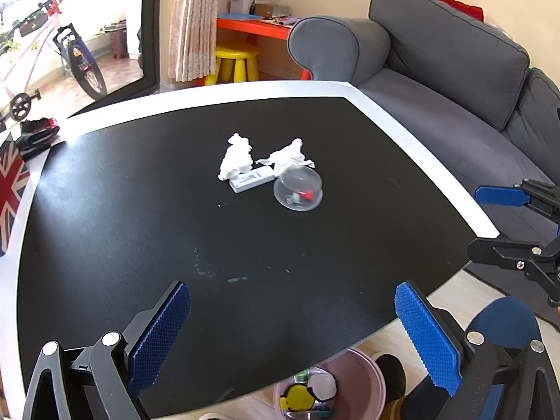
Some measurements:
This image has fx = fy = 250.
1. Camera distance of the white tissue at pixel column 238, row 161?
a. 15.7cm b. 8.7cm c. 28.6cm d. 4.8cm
c.
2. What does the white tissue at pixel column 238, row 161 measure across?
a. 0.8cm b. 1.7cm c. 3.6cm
c.
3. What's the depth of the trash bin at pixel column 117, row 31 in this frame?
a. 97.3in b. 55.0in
b.
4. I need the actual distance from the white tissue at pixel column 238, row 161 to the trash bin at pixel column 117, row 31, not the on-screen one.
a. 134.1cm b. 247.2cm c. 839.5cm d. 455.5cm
b.
